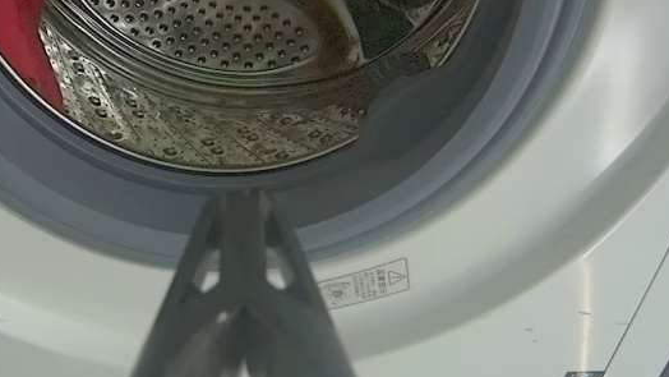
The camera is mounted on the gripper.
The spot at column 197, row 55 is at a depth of 73 centimetres.
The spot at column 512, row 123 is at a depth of 32 centimetres.
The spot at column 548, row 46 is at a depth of 30 centimetres.
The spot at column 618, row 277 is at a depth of 37 centimetres.
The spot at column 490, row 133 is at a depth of 33 centimetres.
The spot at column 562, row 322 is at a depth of 38 centimetres.
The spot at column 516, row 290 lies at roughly 37 centimetres from the camera.
